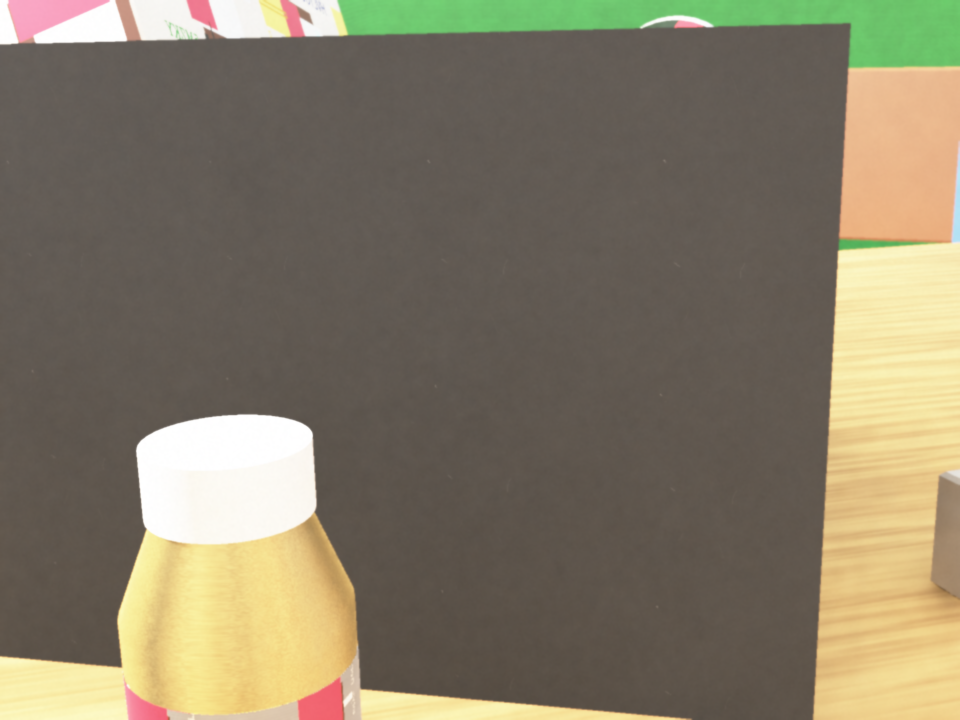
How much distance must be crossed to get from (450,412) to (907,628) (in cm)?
15.6

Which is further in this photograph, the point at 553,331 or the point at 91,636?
the point at 91,636

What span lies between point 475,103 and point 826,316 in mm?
94

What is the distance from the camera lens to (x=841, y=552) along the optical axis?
40.6cm

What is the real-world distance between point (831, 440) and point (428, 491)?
267mm

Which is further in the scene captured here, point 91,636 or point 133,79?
point 91,636

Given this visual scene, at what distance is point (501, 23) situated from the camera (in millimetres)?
3309

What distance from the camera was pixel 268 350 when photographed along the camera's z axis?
306 mm

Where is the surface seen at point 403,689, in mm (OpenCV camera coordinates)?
(-20, 88, 323)

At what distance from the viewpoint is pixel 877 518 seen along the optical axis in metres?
0.434

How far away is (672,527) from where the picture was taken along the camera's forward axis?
29.6cm

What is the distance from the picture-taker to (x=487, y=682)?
31.7cm

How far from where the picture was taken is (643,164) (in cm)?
27.5

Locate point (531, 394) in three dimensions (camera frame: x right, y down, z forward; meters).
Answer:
(0.013, 0.008, 0.295)

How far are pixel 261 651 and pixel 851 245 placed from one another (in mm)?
3959

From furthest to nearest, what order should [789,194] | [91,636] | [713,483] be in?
[91,636] > [713,483] > [789,194]

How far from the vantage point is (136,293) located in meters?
0.310
